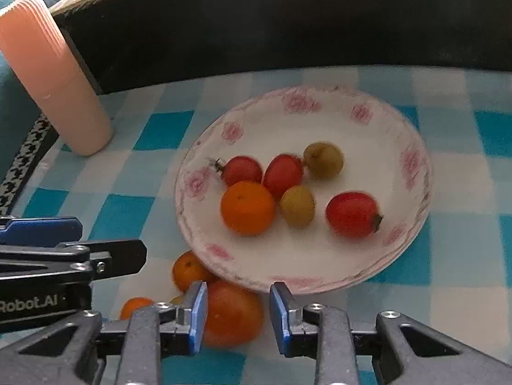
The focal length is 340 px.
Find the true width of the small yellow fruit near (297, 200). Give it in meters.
roughly 0.023 m
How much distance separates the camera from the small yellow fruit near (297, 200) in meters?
roughly 0.224 m
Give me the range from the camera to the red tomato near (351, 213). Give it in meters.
roughly 0.204 m
